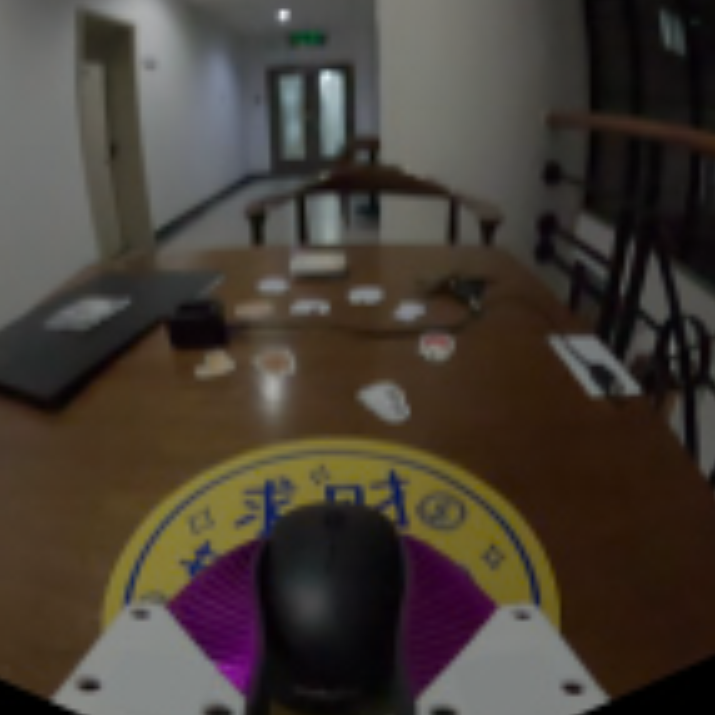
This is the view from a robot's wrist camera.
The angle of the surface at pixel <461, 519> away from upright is 89°.
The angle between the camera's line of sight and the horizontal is 30°.
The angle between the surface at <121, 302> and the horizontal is 4°.
